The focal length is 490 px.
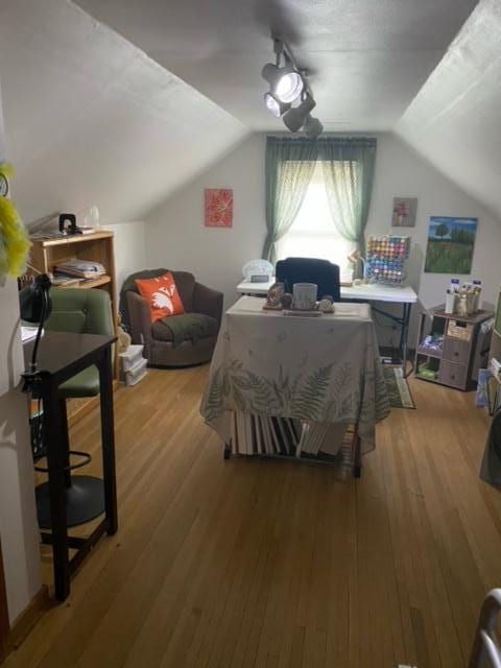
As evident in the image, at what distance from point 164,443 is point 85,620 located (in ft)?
4.60

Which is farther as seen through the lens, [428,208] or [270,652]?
[428,208]

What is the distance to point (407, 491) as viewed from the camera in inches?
106

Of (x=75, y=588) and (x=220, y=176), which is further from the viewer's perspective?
(x=220, y=176)

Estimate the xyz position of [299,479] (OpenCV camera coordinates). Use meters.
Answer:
(0.27, 0.82, 2.79)

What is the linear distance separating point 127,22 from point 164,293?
2.93 meters

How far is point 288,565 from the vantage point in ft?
6.97

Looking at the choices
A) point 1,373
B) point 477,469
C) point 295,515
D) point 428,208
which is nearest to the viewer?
point 1,373

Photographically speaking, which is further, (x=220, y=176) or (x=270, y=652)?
(x=220, y=176)

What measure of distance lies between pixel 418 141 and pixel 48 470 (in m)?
3.92

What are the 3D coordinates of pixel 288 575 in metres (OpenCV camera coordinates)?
(0.16, 1.01, 2.07)

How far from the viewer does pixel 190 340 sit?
14.8 ft

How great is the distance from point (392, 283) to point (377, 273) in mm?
172

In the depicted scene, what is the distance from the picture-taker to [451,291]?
428cm

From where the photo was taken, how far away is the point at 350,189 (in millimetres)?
4883

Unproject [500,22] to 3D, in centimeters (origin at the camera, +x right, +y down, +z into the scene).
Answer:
(84, -105, 166)

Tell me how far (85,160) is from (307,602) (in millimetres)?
2706

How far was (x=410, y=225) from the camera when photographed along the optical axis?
4.88m

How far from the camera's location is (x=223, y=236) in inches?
209

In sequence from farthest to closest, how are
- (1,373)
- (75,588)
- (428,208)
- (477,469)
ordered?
(428,208), (477,469), (75,588), (1,373)

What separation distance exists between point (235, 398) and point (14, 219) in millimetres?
1601

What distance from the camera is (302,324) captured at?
8.68 feet

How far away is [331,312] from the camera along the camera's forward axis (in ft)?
9.01
